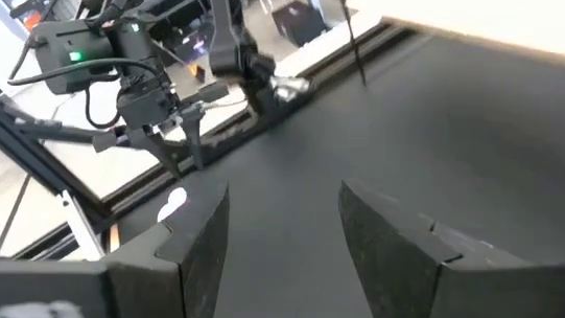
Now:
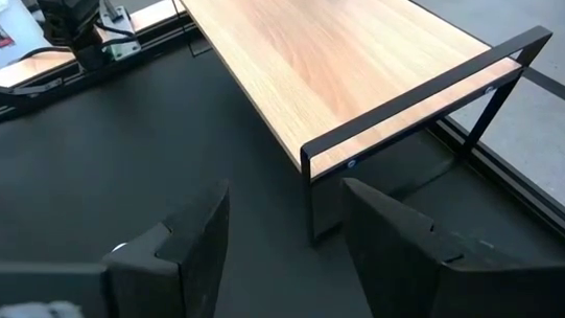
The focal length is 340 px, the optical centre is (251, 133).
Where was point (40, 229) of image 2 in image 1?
[271, 264]
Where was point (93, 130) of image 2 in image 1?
[287, 164]
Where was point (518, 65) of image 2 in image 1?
out of view
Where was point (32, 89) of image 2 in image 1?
[216, 137]
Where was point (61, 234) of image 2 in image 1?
[298, 266]
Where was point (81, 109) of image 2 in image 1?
[266, 149]
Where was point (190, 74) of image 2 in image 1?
[371, 98]
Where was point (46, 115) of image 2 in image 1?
[231, 161]
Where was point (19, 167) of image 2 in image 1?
hidden
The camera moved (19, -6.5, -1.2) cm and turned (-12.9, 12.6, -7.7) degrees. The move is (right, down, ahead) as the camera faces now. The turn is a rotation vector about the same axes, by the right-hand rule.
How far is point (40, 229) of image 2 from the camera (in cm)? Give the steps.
Same point in image 1: (271, 264)
Lens distortion: small
With the camera's turn undone = (271, 264) rotated by (12.9, -12.6, 7.7) degrees = (185, 180)
Shift in x = 185 - 40 = 145 px
Pixels from centre = 185 - 251 = -66 px
Depth = (focal length × move right - pixels from centre × move ahead) / shift = (340 × 19 - (-66) × (-1.2)) / 145 = (6460 - 79.2) / 145 = 6380.8 / 145 = 44.0 cm
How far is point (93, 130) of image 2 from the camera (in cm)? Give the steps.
Same point in image 1: (287, 164)
Lens distortion: small
With the camera's turn undone = (287, 164) rotated by (12.9, -12.6, 7.7) degrees = (213, 86)
Shift in x = 213 - 93 = 120 px
Pixels from centre = 213 - 251 = -38 px
Depth = (focal length × move right - pixels from centre × move ahead) / shift = (340 × 19 - (-38) × (-1.2)) / 120 = (6460 - 45.6) / 120 = 6414.4 / 120 = 53.5 cm
